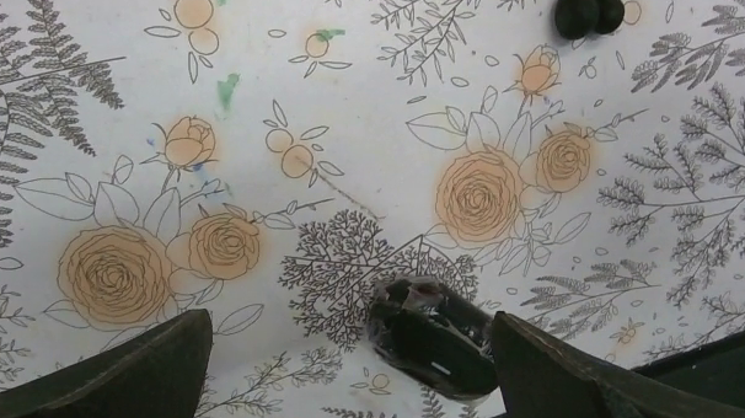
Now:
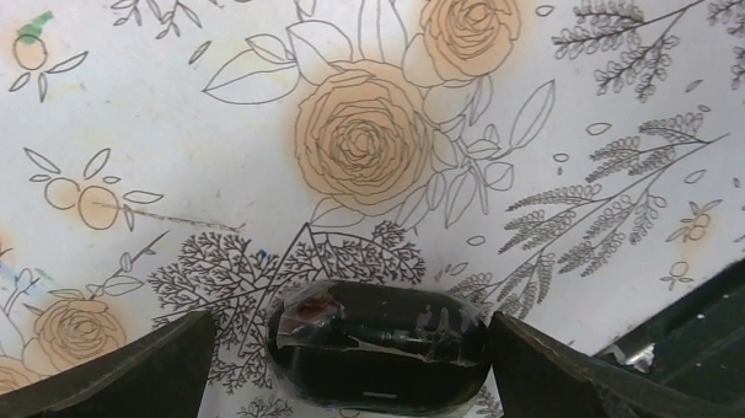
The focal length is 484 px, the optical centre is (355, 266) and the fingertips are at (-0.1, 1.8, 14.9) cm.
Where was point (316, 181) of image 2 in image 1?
[441, 210]
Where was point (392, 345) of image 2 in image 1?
[467, 335]
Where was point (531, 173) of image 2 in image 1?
[558, 262]
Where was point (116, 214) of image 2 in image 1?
[306, 171]
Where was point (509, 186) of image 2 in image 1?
[544, 264]
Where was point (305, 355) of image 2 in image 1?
[412, 321]
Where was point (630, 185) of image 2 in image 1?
[604, 293]
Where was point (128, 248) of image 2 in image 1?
[299, 198]
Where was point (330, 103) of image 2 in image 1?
[472, 167]
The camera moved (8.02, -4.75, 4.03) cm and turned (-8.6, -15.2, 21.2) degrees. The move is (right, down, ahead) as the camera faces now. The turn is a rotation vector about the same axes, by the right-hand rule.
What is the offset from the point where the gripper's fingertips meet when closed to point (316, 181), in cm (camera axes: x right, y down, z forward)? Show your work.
Match in image 1: (441, 210)
Lens distortion: small
Corrected for the turn = (441, 210) rotated by (8.6, 15.2, -21.2) degrees = (542, 71)
Shift in x = 542 - 316 = 226 px
Pixels from centre = 542 - 355 = 187 px
Depth = (focal length * move right - pixels from centre * move ahead) / shift = (484 * 8.02 - 187 * 4.03) / 226 = (3881.68 - 753.61) / 226 = 3128.07 / 226 = 13.8 cm
Right of the camera = (x - centre x) * depth / focal length = (316 - 355) * 13.8 / 484 = -1.1 cm
Down from the camera = (y - centre y) * depth / focal length = (181 - 266) * 13.8 / 484 = -2.4 cm
Offset = (right, down, depth) - fingertips = (-1.1, -2.4, 13.8) - (-0.1, 1.8, 14.9) = (-1.0, -4.2, -1.1) cm
Is that point where the fingertips would close? no
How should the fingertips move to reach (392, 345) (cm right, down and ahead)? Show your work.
Match in image 1: (467, 335)
Lens distortion: small
Corrected for the turn = (467, 335) rotated by (8.6, 15.2, -21.2) degrees = (617, 191)
Shift in x = 617 - 392 = 225 px
Pixels from centre = 617 - 355 = 262 px
Depth = (focal length * move right - pixels from centre * move ahead) / shift = (484 * 8.02 - 262 * 4.03) / 225 = (3881.68 - 1055.86) / 225 = 2825.82 / 225 = 12.6 cm
Right of the camera = (x - centre x) * depth / focal length = (392 - 355) * 12.6 / 484 = 1.0 cm
Down from the camera = (y - centre y) * depth / focal length = (345 - 266) * 12.6 / 484 = 2.1 cm
Offset = (right, down, depth) - fingertips = (1.0, 2.1, 12.6) - (-0.1, 1.8, 14.9) = (1.1, 0.3, -2.3) cm
Is that point where the fingertips would close? maybe
